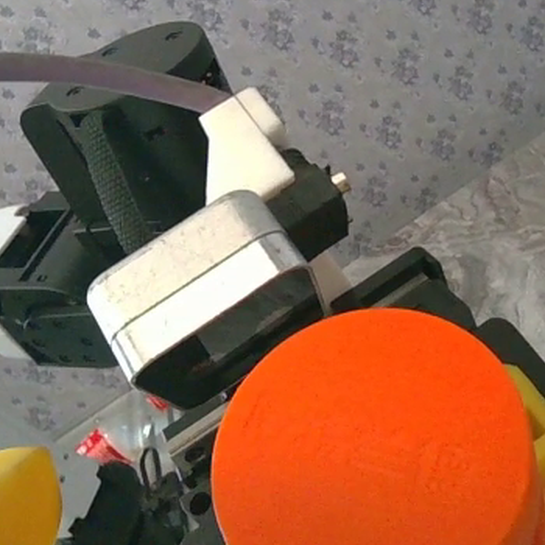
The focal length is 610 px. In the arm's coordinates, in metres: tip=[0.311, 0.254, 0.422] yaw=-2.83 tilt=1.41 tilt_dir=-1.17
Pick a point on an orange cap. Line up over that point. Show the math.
Orange cap: at (376, 481)
Spot straight below the gripper: (320, 472)
Gap right in the picture ≈ 0.010 m
Gap up in the picture ≈ -0.006 m
Picture right, in the arm's axes = (cos(yaw), sin(yaw)) = (cos(-2.83), sin(-2.83)) = (-0.952, -0.307)
Picture up, in the arm's axes = (-sin(yaw), cos(yaw)) = (0.307, -0.952)
Move = gap right · picture right + gap up · picture up = 0.010 · (-0.952, -0.307) + (-0.006) · (0.307, -0.952) = (-0.011, 0.003) m
New position = tip + move = (0.311, 0.254) + (-0.011, 0.003) = (0.300, 0.257) m
Distance to move = √((-0.011)² + 0.003²) = 0.011 m
Lined up before the move (within 0.02 m)? 0.011 < 0.02, so yes
